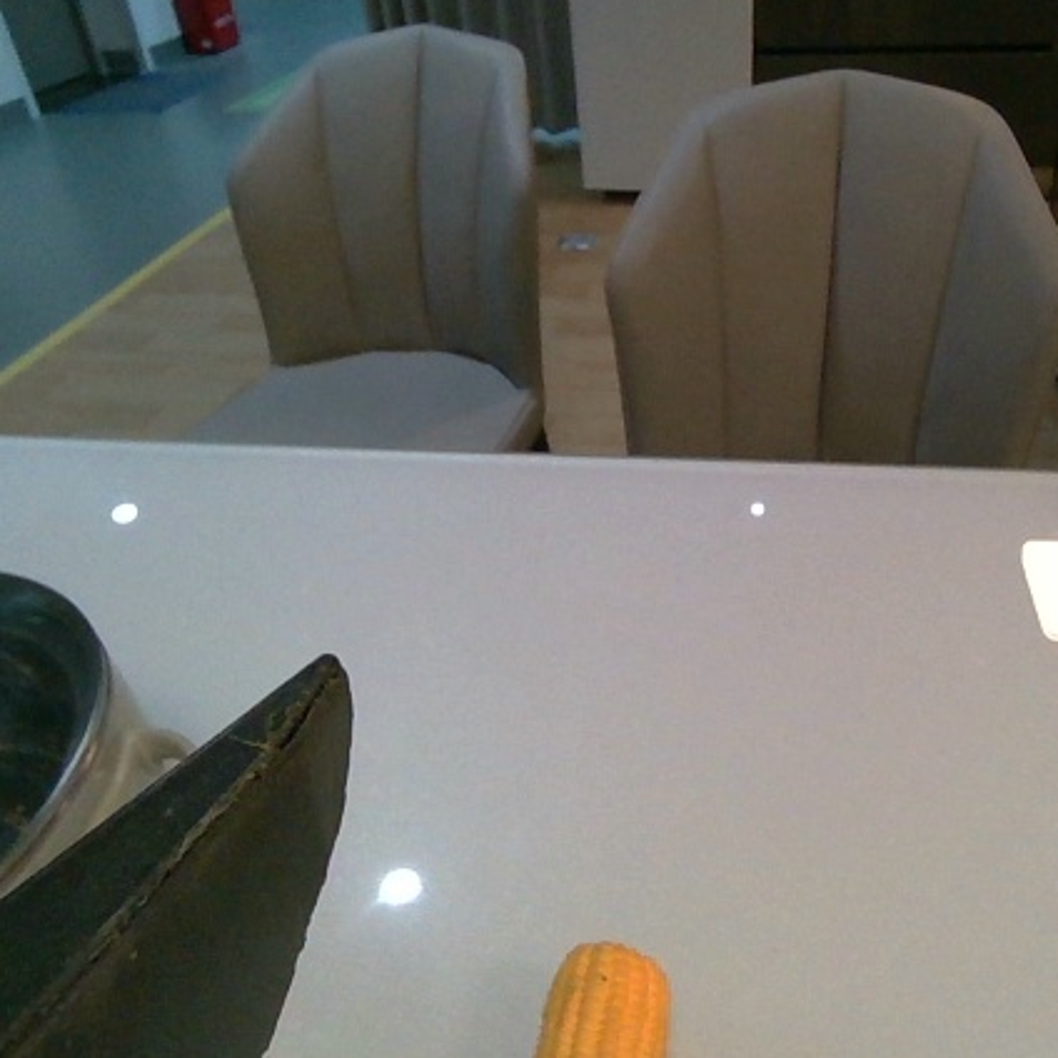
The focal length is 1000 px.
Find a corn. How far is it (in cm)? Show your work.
Pixel: (607, 1014)
Endpoints: (547, 1003), (669, 1003)
Size in pixels = 669 - 547 = 122 px
Actual size: about 4.7 cm
Distance = focal length * actual size / size in pixels = 1000 * 4.7 / 122 = 38.5 cm
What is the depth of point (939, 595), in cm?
66.2
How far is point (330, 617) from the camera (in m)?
0.65
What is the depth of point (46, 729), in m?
0.42
